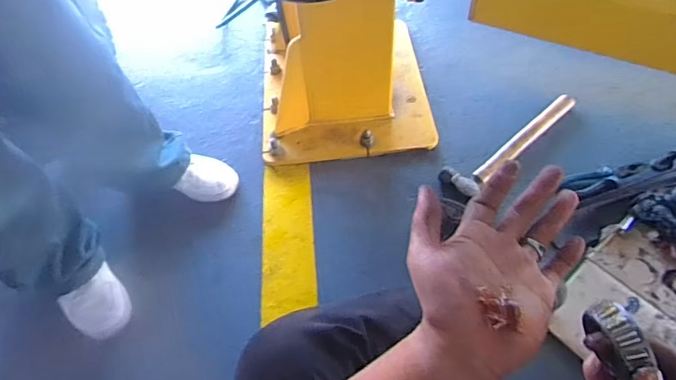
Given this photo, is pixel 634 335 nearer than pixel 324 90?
Yes

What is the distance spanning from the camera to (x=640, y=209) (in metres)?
0.89

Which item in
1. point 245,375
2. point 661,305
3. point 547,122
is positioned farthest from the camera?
point 547,122

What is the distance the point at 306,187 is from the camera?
1.01m

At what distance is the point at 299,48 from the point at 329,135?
0.749 feet

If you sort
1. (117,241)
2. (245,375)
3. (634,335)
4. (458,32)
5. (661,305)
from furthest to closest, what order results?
(458,32) → (117,241) → (661,305) → (245,375) → (634,335)

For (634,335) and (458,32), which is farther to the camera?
(458,32)

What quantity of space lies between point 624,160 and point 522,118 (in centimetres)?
22.8

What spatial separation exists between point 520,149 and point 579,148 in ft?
0.56

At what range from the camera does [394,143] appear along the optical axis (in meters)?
1.02

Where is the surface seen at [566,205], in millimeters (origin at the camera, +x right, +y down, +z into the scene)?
(190, 13, 389)

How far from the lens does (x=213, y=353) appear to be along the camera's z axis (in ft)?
2.82

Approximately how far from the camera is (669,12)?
635 millimetres

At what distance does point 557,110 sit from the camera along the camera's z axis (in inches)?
41.55

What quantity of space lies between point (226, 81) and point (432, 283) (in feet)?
3.39

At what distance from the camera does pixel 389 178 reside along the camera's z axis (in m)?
0.99

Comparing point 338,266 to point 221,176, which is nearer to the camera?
point 338,266

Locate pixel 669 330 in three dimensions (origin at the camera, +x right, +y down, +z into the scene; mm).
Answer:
(549, 231, 792)

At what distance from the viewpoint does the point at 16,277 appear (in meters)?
0.75

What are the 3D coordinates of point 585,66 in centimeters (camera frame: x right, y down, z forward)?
(57.1, -28.7, 106.0)

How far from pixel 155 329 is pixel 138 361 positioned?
6.2cm

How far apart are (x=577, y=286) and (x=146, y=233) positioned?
2.729ft

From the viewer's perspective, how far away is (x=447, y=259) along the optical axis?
341 mm
